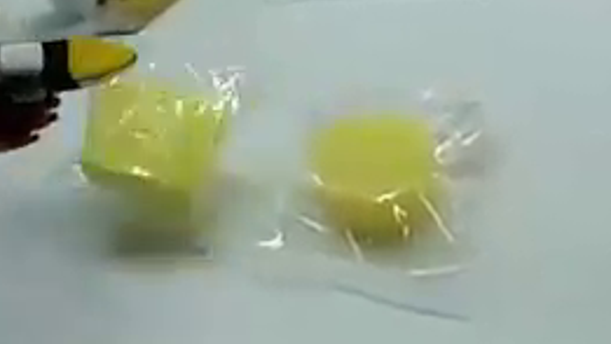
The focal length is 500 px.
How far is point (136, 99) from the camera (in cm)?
34.6
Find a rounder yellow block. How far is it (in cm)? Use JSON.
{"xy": [378, 183], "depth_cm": 27.0}
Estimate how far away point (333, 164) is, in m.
0.292
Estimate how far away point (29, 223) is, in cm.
42.7
